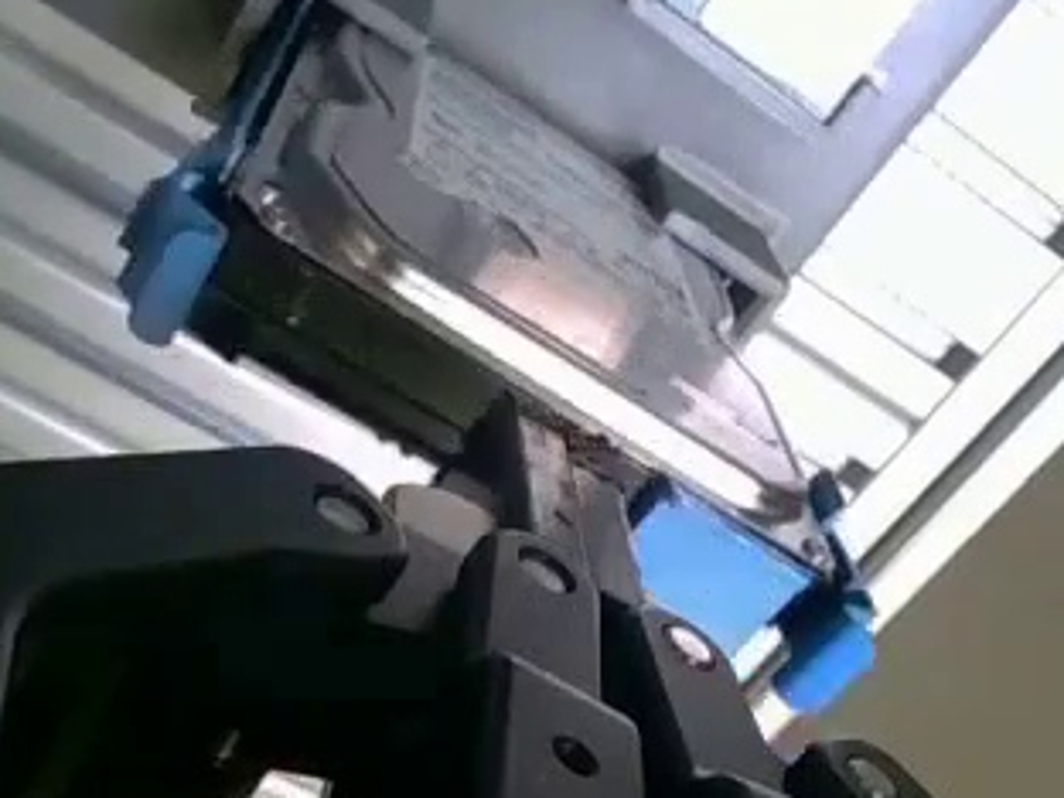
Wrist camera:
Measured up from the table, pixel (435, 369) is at 15.3 centimeters.
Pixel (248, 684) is 23.6 centimeters above the table.
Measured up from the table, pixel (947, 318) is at 0.0 centimeters.
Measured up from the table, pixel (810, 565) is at 15.5 centimeters.
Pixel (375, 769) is 23.7 centimeters above the table.
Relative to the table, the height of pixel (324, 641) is 23.2 centimeters.
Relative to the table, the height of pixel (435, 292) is 14.8 centimeters.
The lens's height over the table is 31.5 centimeters.
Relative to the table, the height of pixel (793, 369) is 0.0 centimeters.
